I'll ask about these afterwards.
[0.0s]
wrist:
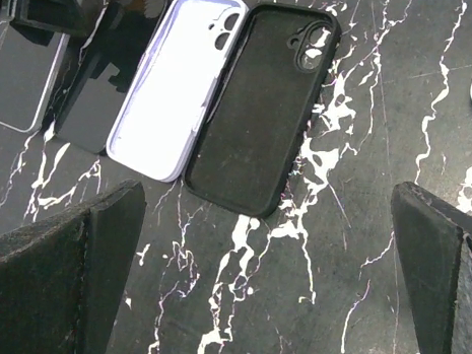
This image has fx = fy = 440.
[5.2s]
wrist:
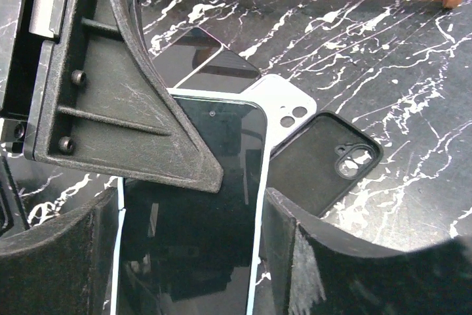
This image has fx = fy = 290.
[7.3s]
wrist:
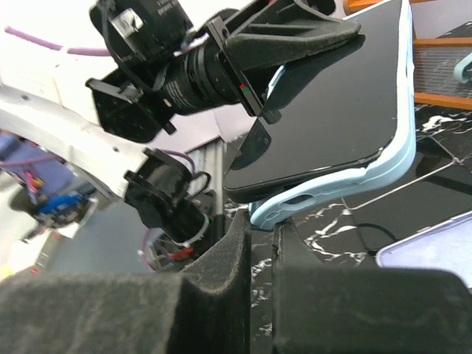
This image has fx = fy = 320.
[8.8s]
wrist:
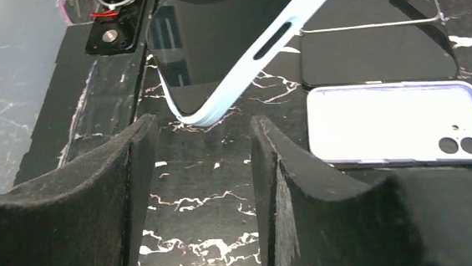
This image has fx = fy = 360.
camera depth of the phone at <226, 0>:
15.1 centimetres
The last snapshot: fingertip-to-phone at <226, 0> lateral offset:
1.1 centimetres right
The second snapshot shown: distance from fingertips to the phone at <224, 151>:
2.9 centimetres
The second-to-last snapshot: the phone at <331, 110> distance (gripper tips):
5.8 centimetres
